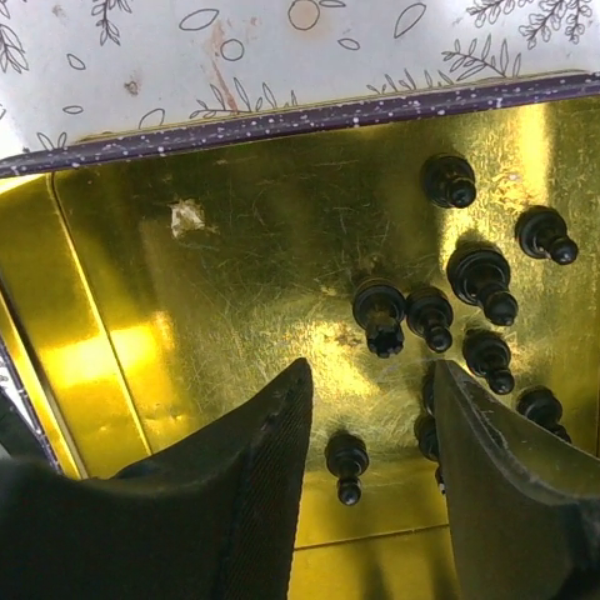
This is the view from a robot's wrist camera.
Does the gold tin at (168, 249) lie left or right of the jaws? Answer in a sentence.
The gold tin at (168, 249) lies to the gripper's left.
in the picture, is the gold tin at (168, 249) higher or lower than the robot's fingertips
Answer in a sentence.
In the picture, the gold tin at (168, 249) appears higher than the robot's fingertips.
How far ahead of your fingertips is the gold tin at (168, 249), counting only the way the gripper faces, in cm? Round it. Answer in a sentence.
Measured along the approach axis, the fingertips are short of the gold tin at (168, 249) by 4 cm.
